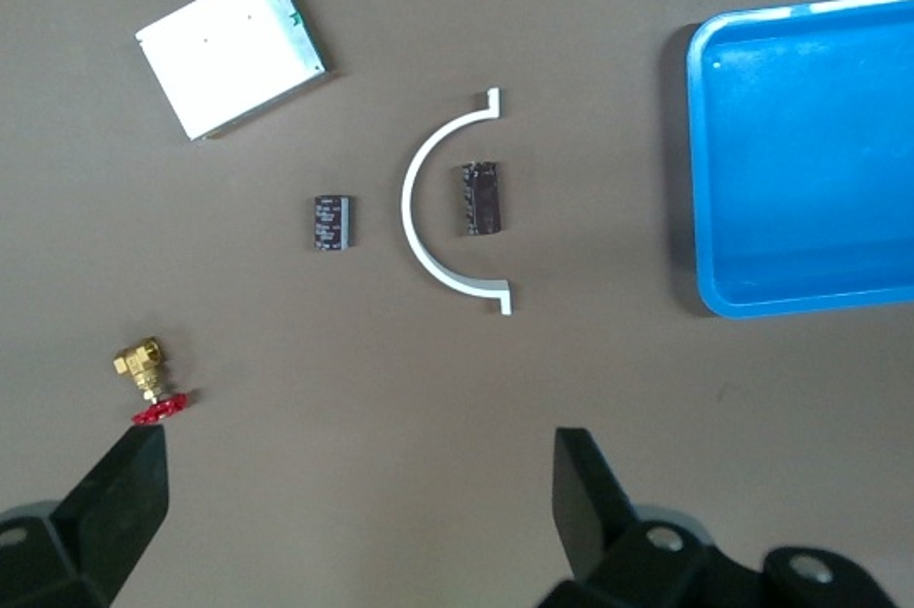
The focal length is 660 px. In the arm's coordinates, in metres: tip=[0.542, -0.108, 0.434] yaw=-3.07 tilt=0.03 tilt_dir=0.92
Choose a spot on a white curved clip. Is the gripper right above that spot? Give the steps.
White curved clip: pixel (495, 291)
Spot straight below the gripper: (400, 228)
Error right in the picture ≈ 0.083 m
Error up in the picture ≈ -0.054 m
Picture right, in the arm's axes = (cos(yaw), sin(yaw)) = (cos(-3.07), sin(-3.07)) = (-0.997, -0.072)
Picture up, in the arm's axes = (-sin(yaw), cos(yaw)) = (0.072, -0.997)
Move = error right × picture right + error up × picture up = 0.083 × (-0.997, -0.072) + (-0.054) × (0.072, -0.997) = (-0.087, 0.048) m
Goal = tip + move = (0.542, -0.108) + (-0.087, 0.048) = (0.455, -0.060) m
Length of the move = √((-0.087)² + 0.048²) = 0.099 m
Lined up (within 0.02 m)? 0.099 ≥ 0.02, so no
